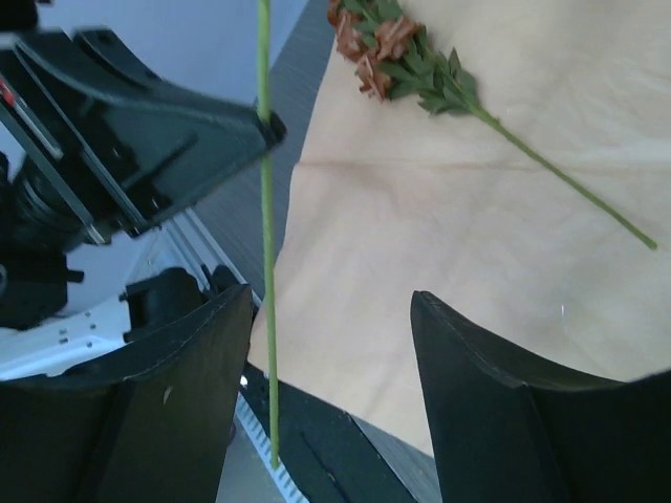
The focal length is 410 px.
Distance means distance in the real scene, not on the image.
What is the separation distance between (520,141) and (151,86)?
297 millimetres

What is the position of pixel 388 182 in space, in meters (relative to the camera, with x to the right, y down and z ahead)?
(0.055, -0.073, 0.437)

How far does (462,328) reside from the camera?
4.08 inches

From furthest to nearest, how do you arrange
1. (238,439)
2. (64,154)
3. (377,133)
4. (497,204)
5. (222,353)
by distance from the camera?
(238,439)
(377,133)
(497,204)
(64,154)
(222,353)

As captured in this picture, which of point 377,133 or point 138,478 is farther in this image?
point 377,133

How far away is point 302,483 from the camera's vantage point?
430mm

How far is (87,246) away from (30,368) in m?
0.335

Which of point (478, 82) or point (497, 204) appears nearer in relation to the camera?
point (497, 204)

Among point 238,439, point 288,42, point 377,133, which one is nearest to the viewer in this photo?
point 377,133

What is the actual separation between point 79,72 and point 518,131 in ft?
1.082

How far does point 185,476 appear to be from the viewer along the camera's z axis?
0.289 ft

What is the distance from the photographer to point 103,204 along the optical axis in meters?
0.206

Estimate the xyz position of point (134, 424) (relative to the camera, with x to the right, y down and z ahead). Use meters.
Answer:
(-0.033, 0.028, 0.066)

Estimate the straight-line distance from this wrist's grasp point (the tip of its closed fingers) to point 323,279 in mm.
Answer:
319

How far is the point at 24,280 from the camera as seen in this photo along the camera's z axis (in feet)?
0.869

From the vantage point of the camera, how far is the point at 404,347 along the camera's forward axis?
1.278 ft

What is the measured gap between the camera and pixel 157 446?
0.074m

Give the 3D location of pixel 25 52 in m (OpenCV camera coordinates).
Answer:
(-0.137, -0.087, 0.179)

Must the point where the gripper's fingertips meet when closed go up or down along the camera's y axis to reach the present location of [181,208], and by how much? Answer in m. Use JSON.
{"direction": "up", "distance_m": 0.039}

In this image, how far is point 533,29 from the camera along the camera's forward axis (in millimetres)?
369

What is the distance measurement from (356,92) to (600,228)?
307 mm

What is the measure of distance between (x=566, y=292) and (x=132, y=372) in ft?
1.056

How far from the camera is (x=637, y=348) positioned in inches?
11.03

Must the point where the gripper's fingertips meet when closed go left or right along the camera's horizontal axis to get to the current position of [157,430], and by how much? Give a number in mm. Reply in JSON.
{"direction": "left", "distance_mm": 30}

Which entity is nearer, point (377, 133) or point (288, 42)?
point (377, 133)

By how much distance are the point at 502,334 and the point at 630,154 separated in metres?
0.167

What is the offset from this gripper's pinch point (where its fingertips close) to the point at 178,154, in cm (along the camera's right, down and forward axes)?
(-7.1, -6.3, 4.2)
